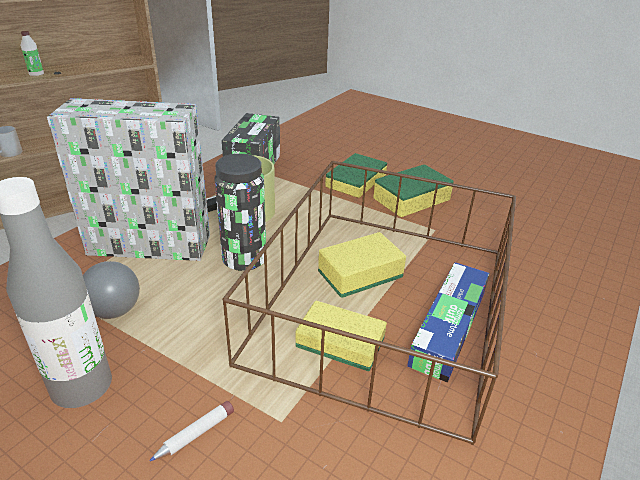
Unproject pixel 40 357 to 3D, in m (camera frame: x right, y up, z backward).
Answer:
(-0.253, -0.106, -0.468)

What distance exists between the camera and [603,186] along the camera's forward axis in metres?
0.93

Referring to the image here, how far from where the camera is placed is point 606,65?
98.70 inches

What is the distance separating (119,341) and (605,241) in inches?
27.36

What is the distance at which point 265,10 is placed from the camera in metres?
3.94

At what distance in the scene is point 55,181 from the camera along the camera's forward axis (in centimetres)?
260.4

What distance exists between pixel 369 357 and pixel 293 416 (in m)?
0.10

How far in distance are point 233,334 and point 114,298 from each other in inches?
5.41

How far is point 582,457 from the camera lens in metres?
0.48

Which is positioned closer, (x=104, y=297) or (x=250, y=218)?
(x=104, y=297)

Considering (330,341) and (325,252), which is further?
(325,252)

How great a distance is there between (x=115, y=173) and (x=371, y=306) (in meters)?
0.35

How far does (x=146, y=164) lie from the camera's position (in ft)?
2.05

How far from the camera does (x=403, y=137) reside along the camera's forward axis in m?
1.07

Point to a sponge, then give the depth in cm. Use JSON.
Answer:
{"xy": [339, 344], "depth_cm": 55.3}

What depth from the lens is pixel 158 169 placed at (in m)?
0.63

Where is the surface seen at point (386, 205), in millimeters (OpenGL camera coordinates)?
(108, 56, -836)

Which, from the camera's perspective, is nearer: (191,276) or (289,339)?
(289,339)
